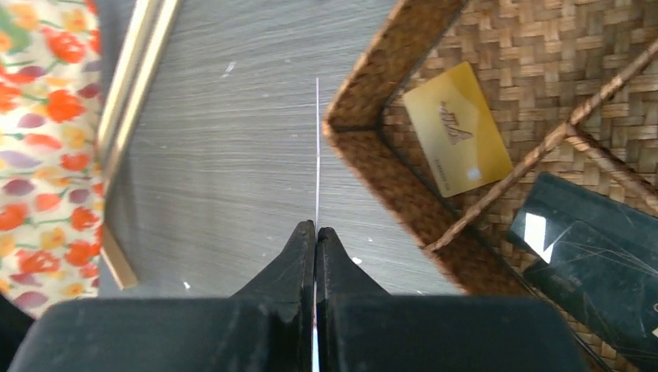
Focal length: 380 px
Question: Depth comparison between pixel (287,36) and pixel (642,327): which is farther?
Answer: Pixel (287,36)

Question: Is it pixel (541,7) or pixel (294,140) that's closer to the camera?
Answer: Pixel (541,7)

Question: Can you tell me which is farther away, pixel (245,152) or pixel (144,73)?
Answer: Pixel (144,73)

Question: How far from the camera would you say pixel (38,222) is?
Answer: 45.4 cm

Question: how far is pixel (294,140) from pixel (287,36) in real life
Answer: 9.7 cm

